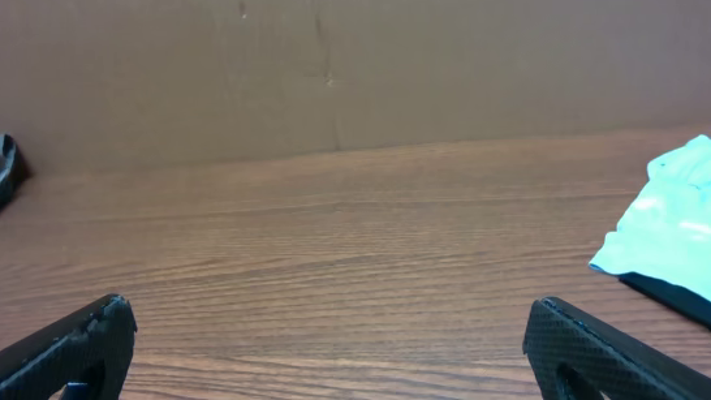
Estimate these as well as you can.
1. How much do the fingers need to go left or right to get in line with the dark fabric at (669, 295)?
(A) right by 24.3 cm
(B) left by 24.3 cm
A
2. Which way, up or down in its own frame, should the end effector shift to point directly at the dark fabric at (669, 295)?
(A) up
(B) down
B
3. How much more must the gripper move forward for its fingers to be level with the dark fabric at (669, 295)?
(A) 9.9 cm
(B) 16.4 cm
B
